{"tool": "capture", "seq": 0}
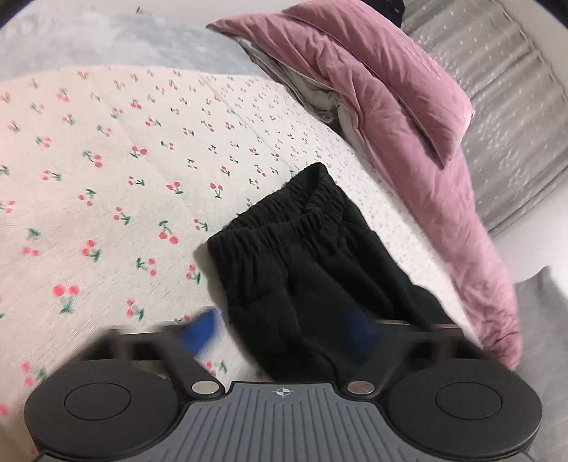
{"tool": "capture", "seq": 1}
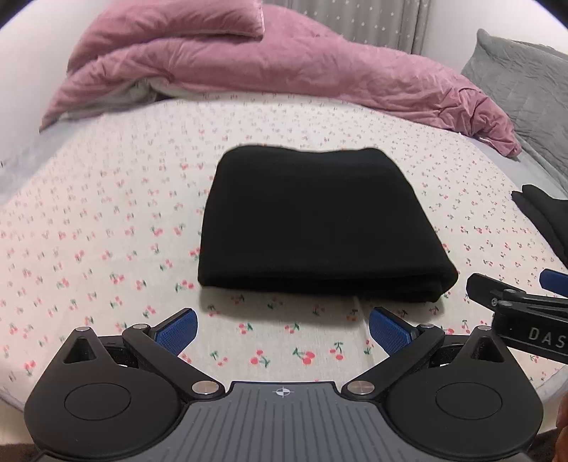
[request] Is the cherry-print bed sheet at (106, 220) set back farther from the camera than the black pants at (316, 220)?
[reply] yes
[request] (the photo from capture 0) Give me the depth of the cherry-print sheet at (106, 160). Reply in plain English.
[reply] Somewhere near 153 mm.
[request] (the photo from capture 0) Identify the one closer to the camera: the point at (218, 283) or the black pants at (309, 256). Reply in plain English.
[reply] The closer one is the point at (218, 283).
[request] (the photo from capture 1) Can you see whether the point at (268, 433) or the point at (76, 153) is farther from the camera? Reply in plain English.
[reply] It's the point at (76, 153).
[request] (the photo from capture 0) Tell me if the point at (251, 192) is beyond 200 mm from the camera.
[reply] yes
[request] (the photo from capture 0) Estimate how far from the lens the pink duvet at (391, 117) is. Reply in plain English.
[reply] Around 607 mm.
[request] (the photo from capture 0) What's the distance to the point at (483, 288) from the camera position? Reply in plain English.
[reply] 739 mm, roughly.
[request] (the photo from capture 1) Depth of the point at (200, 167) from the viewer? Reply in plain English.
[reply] Roughly 389 mm from the viewpoint.
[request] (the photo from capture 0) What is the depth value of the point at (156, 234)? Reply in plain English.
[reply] The point at (156, 234) sits about 159 mm away.
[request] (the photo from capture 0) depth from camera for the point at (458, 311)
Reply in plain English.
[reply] That's 685 mm.
